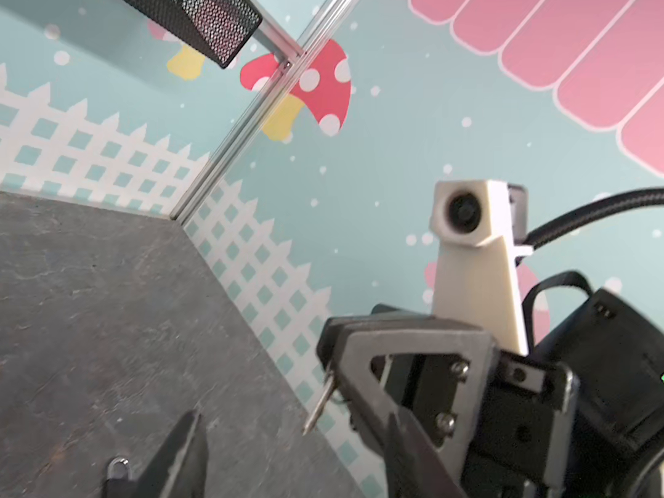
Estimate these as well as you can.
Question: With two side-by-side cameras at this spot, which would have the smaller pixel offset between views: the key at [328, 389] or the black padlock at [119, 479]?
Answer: The black padlock.

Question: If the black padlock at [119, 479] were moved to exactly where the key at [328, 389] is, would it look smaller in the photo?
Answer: No.

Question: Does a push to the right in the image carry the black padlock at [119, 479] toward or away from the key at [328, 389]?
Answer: Toward.

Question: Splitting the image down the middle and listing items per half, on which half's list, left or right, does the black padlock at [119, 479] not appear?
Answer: Right.

